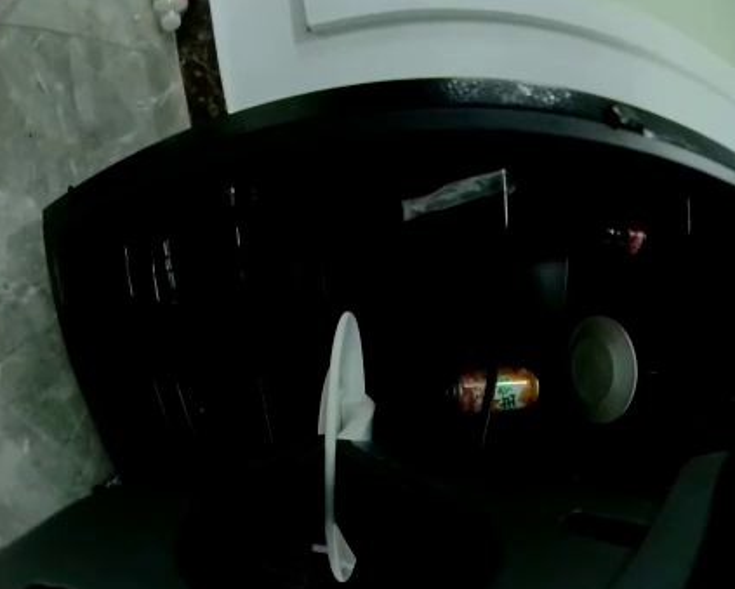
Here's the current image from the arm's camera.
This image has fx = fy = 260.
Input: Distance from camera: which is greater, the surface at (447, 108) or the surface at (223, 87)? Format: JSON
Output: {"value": "surface at (223, 87)"}
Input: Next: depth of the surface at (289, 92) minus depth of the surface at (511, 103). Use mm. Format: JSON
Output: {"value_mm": 294}
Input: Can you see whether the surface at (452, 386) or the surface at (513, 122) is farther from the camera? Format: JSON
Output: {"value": "surface at (452, 386)"}
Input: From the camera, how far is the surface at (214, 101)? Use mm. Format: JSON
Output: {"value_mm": 413}
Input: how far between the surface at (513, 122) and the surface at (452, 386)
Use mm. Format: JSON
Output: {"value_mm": 299}
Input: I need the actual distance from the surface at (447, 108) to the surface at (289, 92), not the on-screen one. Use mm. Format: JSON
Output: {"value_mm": 443}
